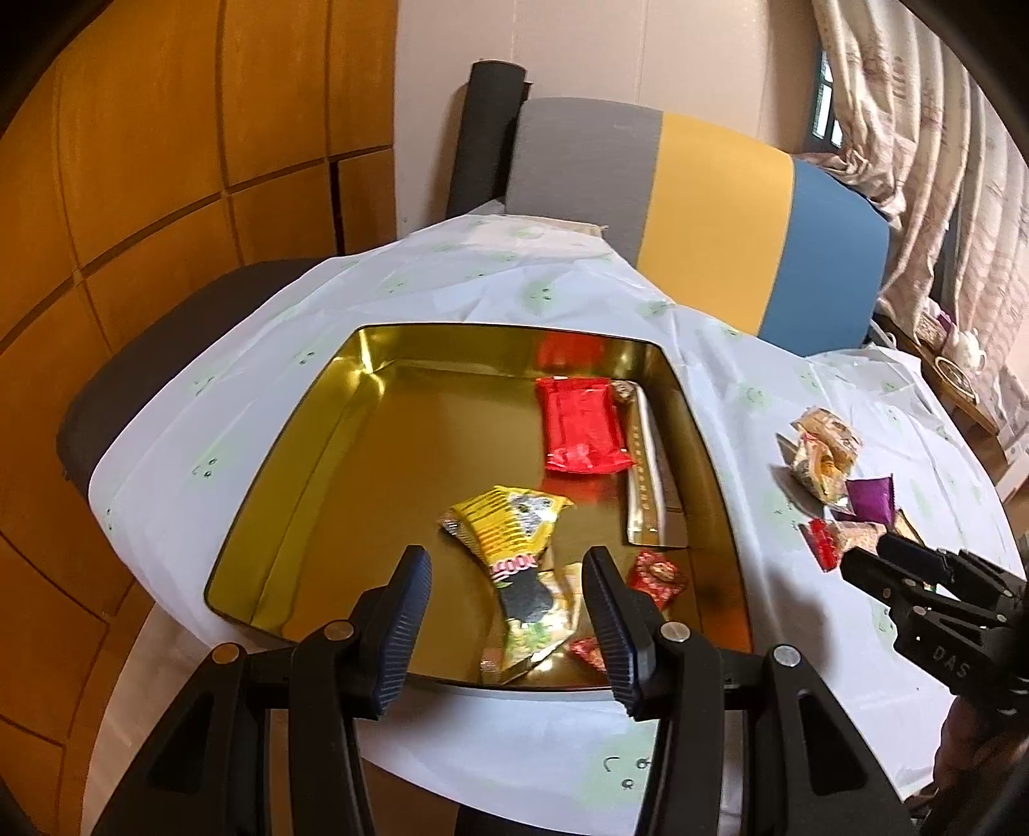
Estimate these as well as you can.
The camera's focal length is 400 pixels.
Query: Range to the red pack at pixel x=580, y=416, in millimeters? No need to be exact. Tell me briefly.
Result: From the lens, the red pack at pixel x=580, y=416 is about 294 millimetres away.
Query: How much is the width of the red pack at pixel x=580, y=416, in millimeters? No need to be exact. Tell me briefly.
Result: Measured across, the red pack at pixel x=580, y=416 comes to 57 millimetres.
